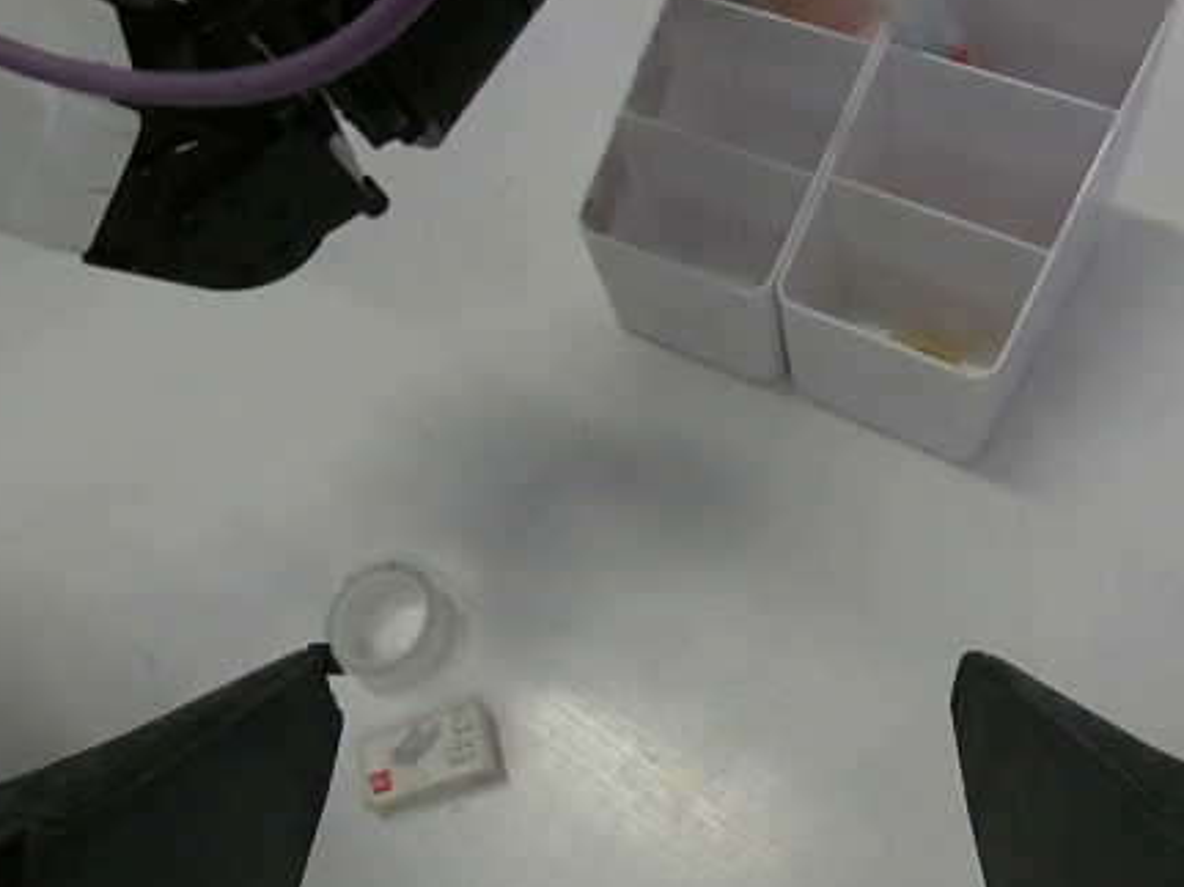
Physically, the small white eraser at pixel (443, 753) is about 5.5 cm in length.
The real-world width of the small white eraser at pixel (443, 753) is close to 3.0 cm.
